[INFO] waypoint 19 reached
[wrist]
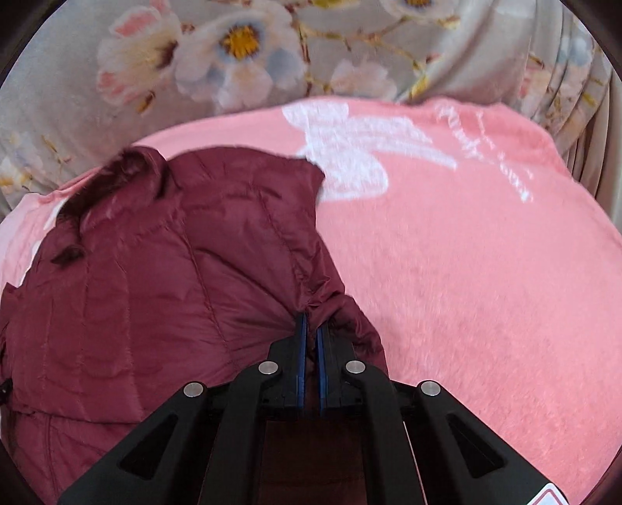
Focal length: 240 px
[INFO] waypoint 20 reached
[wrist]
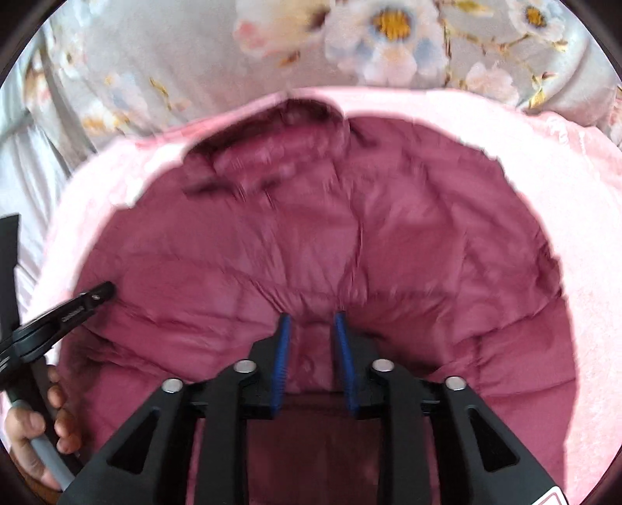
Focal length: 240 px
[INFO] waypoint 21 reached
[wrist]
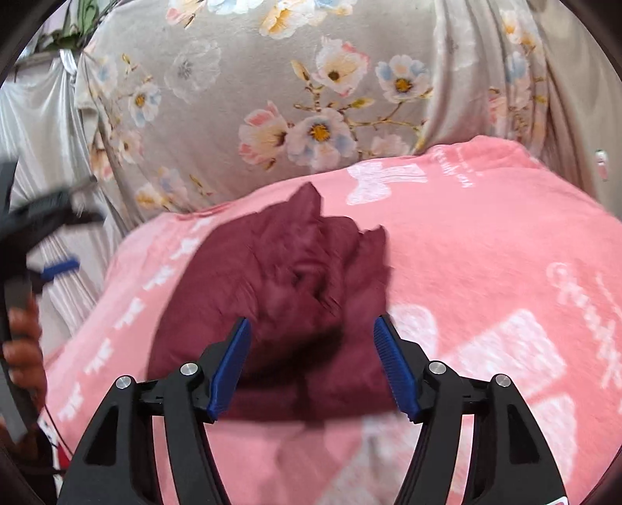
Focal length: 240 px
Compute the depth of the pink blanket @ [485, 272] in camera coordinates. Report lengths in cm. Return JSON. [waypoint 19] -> {"estimate_cm": 14.5}
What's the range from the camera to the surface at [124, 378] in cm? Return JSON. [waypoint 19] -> {"estimate_cm": 9.5}
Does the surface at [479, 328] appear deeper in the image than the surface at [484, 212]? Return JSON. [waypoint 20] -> {"estimate": false}
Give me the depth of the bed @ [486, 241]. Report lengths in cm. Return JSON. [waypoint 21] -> {"estimate_cm": 28.6}
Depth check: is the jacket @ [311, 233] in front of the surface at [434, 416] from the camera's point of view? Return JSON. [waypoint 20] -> {"estimate": false}
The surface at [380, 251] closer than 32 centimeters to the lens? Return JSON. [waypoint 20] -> {"estimate": true}
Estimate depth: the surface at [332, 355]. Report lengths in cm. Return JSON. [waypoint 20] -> {"estimate_cm": 11.8}
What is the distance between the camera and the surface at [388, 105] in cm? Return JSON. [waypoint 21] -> {"estimate_cm": 59.5}
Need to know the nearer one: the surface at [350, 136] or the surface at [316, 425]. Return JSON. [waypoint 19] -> {"estimate": "surface at [316, 425]"}
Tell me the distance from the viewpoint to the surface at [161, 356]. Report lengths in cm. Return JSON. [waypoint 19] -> {"estimate_cm": 10.5}
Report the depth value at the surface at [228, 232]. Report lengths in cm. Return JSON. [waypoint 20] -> {"estimate_cm": 20.2}
